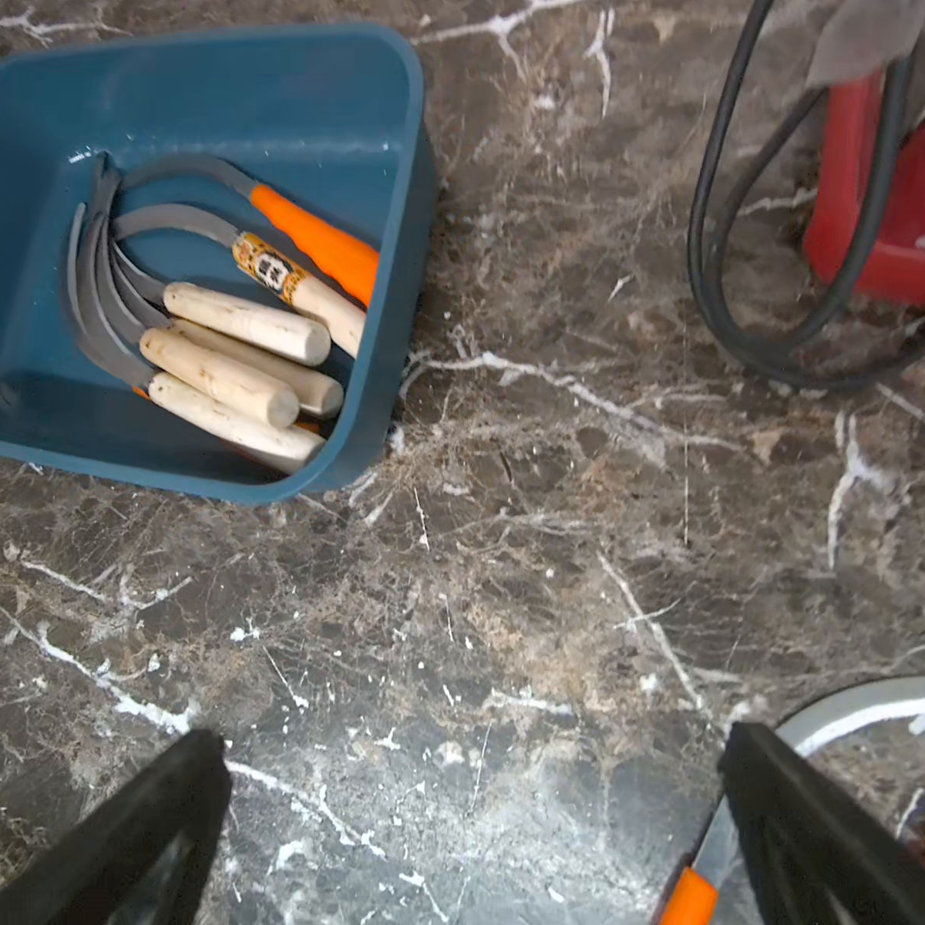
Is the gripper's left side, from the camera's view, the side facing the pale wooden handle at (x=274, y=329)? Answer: yes
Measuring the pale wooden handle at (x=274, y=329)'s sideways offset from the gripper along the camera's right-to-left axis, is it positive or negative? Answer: positive
